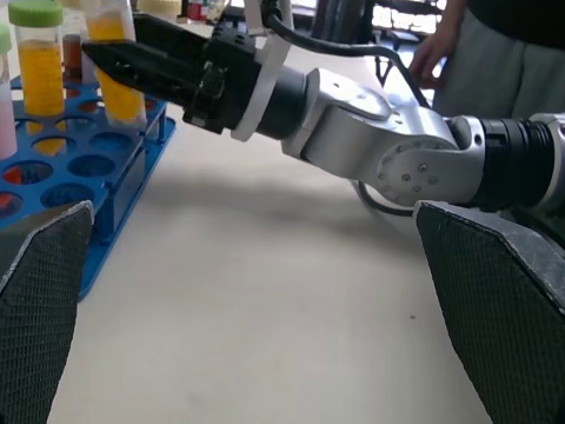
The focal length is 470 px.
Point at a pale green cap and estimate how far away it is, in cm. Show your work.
Position in the image: (32, 13)
Opposite edges: (8, 12), (61, 12)
Apparent size = 61 - 8 = 53 px
Actual size ~ 3.2 cm
Distance from the camera = focal length * actual size / apparent size = 470 * 3.2 / 53 = 28.4 cm
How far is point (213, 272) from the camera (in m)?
0.271
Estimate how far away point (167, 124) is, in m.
0.429
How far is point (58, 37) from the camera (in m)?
0.313
